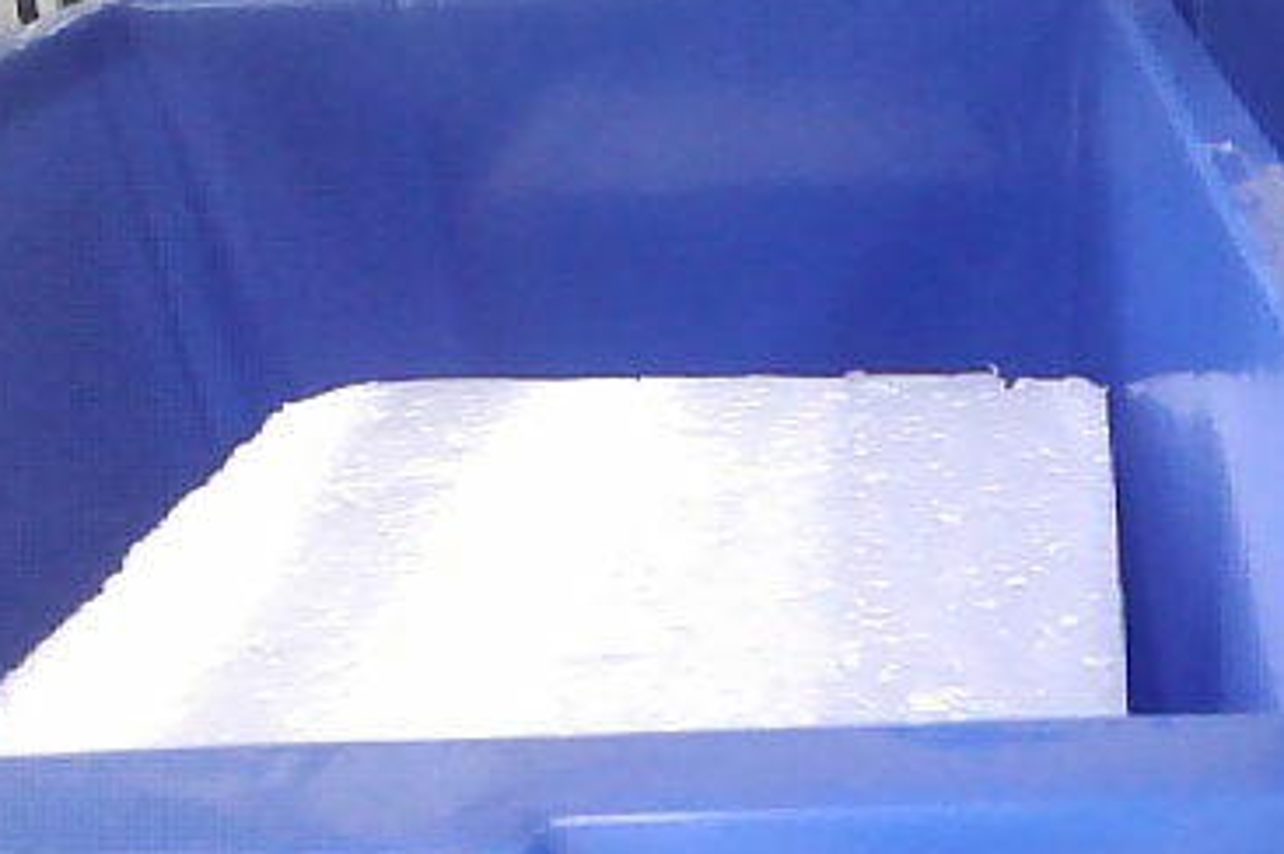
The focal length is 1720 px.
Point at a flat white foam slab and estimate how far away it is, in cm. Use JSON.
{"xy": [600, 561], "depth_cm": 41.2}
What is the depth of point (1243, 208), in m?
0.33
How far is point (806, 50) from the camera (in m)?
0.57
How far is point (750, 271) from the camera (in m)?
0.60
